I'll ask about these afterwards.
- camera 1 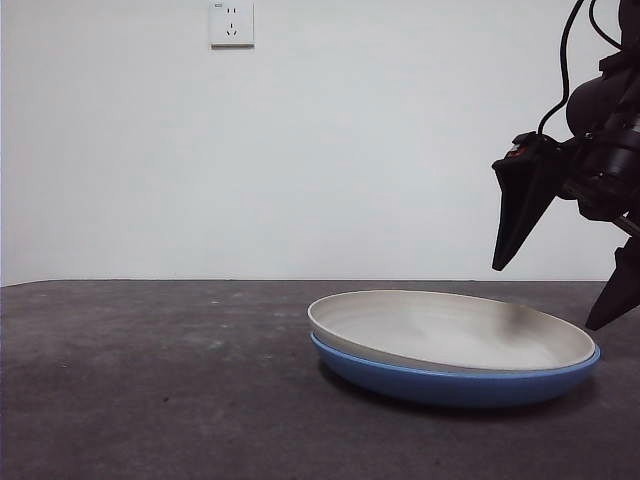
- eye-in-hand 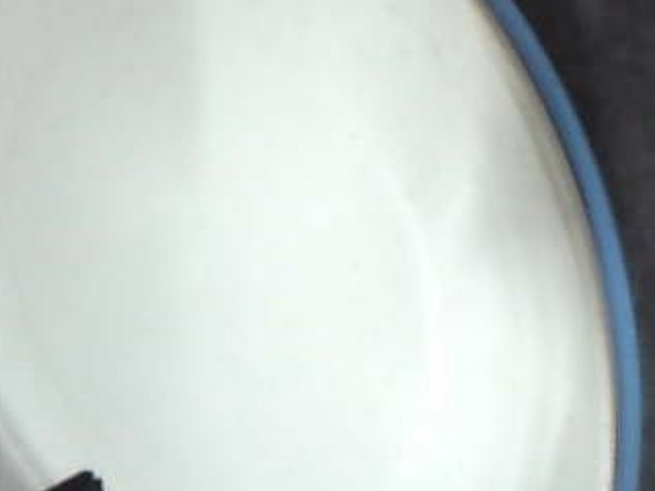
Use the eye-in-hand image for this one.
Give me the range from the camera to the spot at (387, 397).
approximately 18.7 cm
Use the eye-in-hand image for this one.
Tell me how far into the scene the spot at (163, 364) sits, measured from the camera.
approximately 22.2 cm
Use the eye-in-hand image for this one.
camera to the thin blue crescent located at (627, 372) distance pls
approximately 14.6 cm
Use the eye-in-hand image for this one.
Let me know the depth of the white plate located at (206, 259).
approximately 20.7 cm
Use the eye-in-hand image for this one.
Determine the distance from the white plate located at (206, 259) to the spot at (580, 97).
approximately 9.1 cm
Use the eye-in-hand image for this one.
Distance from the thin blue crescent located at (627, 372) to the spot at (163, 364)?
approximately 11.6 cm
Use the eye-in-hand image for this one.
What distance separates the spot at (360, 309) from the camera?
approximately 18.6 cm
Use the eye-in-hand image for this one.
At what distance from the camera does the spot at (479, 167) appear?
approximately 16.0 cm
